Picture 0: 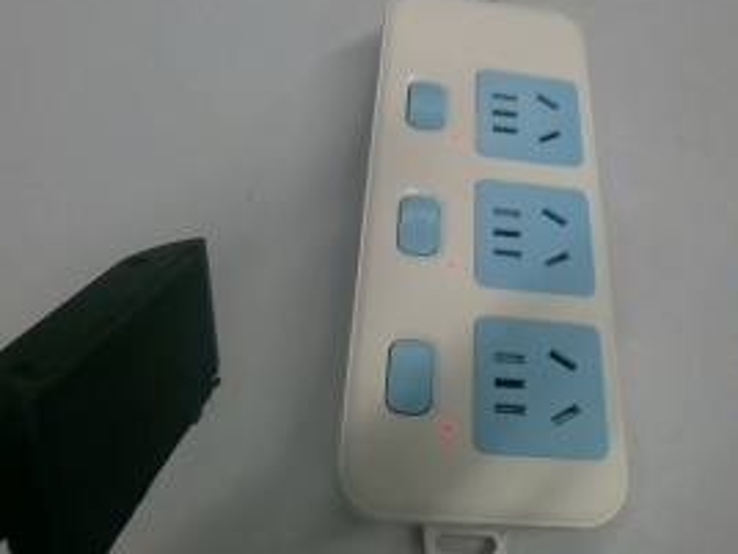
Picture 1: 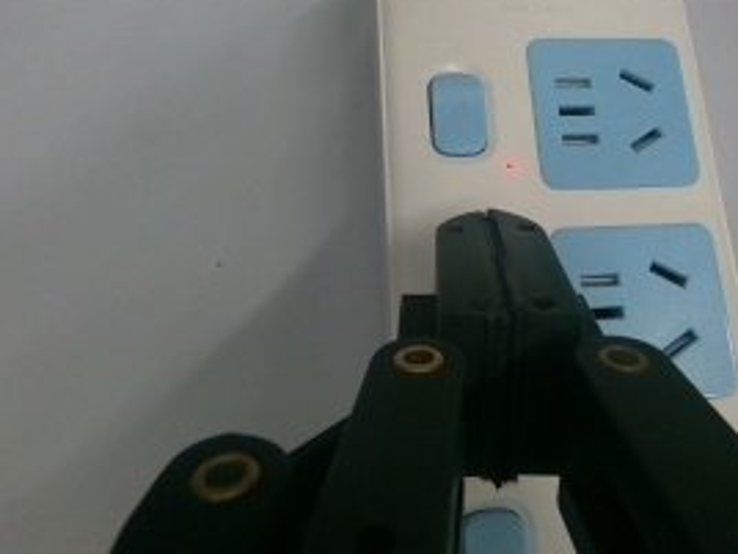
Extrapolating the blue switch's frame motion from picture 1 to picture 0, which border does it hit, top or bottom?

bottom

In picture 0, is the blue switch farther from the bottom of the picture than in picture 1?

no

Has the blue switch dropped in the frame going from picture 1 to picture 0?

yes

